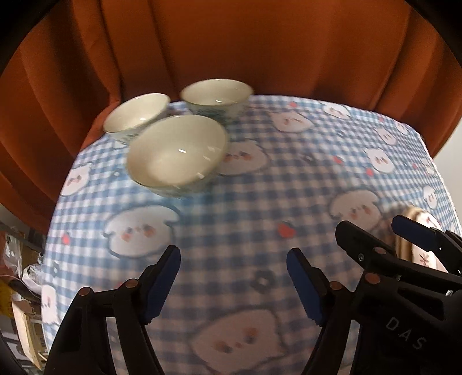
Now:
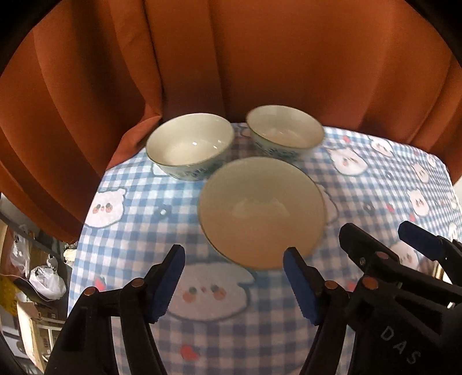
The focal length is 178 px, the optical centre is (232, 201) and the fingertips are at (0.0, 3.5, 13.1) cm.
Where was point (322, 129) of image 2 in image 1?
[250, 91]
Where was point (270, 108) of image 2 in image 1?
[204, 82]
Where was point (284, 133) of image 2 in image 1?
[220, 101]
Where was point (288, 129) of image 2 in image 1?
[223, 97]
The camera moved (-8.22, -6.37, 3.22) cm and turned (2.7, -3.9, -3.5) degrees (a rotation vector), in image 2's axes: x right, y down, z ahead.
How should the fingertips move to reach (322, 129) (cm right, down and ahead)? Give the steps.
In image 1: (250, 91)
Lens distortion: too large to triangulate
Depth by eye ≈ 24.4 cm
Right of the camera ≈ 14.4 cm
Down from the camera ≈ -11.6 cm
Offset = (right, down, depth) - fingertips = (14.4, -11.6, 24.4) - (0.0, 3.5, 13.1) = (14.4, -15.1, 11.3) cm
If I closed now, would that point be between the fingertips? no
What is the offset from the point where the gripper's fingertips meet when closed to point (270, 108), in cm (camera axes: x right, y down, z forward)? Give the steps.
In image 1: (204, 82)
Lens distortion: too large to triangulate
Depth by eye ≈ 27.8 cm
Right of the camera ≈ 6.7 cm
Down from the camera ≈ -16.4 cm
Offset = (right, down, depth) - fingertips = (6.7, -16.4, 27.8) - (0.0, 3.5, 13.1) = (6.7, -19.9, 14.7) cm
If I closed now, would that point be between the fingertips? no
